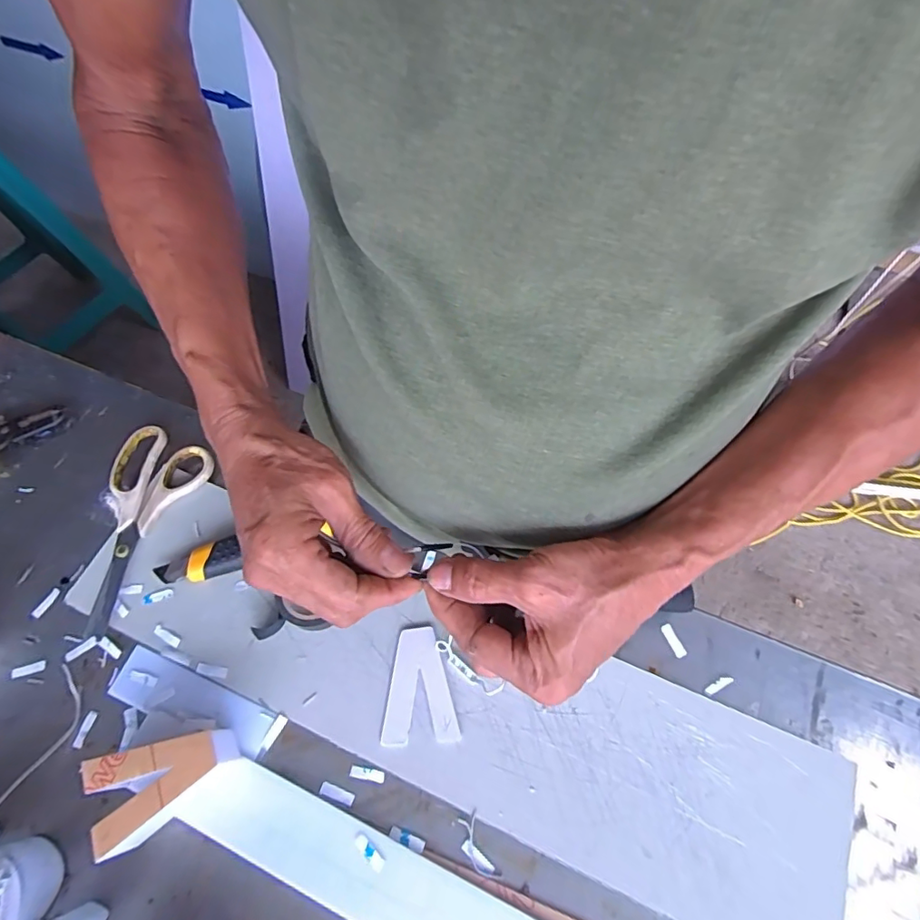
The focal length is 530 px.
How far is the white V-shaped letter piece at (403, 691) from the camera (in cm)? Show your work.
Opposite edges: (403, 629), (403, 746)
True size ≈ 9.0 cm
Apparent size = 746 - 629 = 117 px
Depth = focal length · true size / apparent size = 530 · 9.0 / 117 = 40.8 cm
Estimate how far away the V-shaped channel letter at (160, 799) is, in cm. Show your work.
Opposite edges: (84, 791), (240, 753)
True size ≈ 11.0 cm
Apparent size = √((240 - 84)² + (791 - 753)²) = 161 px
Depth = focal length · true size / apparent size = 530 · 11.0 / 161 = 36.2 cm
